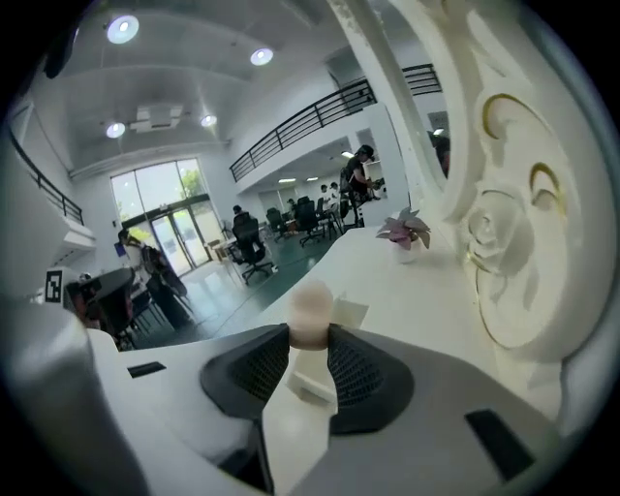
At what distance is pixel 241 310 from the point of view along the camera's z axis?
1726 mm

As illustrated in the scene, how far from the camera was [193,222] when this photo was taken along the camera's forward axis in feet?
14.86

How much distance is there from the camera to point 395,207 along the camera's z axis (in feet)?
5.15

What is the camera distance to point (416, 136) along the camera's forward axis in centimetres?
33.9

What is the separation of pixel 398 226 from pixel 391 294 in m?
0.12

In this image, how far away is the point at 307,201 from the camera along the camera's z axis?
352.4cm

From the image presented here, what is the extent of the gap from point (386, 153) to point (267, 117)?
180.83 inches

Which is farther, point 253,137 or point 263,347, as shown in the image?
point 253,137

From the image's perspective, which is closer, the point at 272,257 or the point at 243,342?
the point at 243,342

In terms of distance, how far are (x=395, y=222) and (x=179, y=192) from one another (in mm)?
6572

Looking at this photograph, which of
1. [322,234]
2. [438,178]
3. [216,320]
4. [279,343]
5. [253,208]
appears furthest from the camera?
[253,208]

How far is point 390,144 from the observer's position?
1.30 metres

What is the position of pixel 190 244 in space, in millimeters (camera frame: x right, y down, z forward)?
(-4378, -221, 4457)

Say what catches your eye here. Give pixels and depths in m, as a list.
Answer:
- sponge (312,312): 0.103 m

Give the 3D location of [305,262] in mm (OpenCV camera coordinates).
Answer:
(-84, 206, 2609)

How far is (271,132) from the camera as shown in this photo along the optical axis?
3919 mm

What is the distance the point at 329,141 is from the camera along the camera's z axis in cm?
329.1

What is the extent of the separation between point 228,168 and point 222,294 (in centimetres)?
556.1
